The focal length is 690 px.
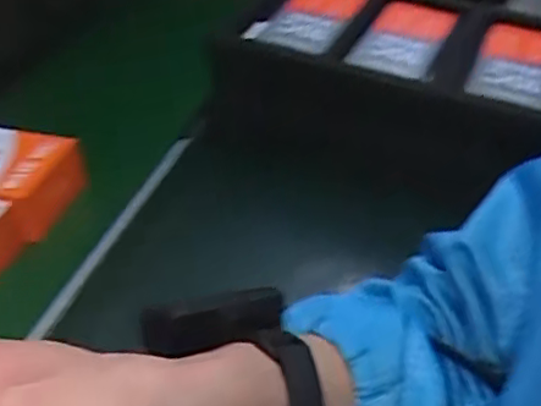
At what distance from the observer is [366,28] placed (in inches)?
29.05

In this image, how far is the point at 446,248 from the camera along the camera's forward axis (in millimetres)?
388

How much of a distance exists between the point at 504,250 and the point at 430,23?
43.1 cm

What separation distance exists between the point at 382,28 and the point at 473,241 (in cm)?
41.4

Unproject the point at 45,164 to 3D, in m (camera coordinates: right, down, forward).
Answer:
(-0.214, -0.037, 0.650)

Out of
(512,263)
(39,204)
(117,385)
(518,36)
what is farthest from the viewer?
(518,36)

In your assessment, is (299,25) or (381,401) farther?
(299,25)

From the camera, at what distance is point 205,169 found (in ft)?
2.435

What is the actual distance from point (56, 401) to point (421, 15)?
24.86 inches

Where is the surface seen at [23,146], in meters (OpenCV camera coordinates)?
(-0.250, -0.058, 0.690)

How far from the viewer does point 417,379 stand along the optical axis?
334 millimetres

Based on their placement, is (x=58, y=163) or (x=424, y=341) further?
(x=58, y=163)

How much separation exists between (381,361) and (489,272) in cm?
8.4

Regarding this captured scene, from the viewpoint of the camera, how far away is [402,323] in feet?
1.140

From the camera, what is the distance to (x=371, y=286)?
0.401m

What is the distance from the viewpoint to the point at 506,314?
362 millimetres

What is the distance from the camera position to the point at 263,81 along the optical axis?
724 mm

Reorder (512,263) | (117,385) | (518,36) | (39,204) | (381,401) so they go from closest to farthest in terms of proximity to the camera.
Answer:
(117,385) < (381,401) < (512,263) < (39,204) < (518,36)

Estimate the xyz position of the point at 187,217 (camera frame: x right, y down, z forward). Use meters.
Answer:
(-0.087, 0.015, 0.719)

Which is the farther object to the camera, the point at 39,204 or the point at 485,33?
the point at 485,33

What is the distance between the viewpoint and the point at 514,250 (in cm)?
36.5

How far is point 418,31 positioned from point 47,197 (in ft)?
1.372

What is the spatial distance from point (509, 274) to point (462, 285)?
2.7 cm
